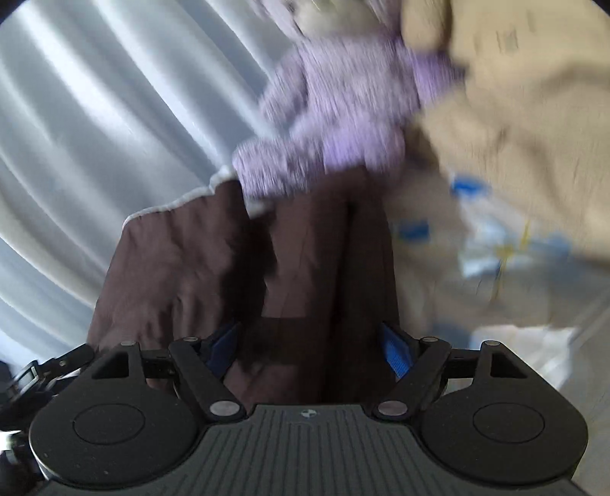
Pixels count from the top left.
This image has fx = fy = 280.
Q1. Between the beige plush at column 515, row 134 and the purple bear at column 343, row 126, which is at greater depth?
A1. the purple bear

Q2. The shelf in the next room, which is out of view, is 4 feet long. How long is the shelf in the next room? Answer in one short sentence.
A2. The shelf is 4 feet long.

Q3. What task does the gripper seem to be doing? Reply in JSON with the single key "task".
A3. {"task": "handling a dark brown cloth"}

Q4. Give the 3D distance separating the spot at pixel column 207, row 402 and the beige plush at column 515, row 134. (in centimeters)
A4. 23.6 cm

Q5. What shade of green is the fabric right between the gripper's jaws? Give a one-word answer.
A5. Brown

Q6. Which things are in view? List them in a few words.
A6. Gripper, dark cloth, plush toys, silvery-grey fabric

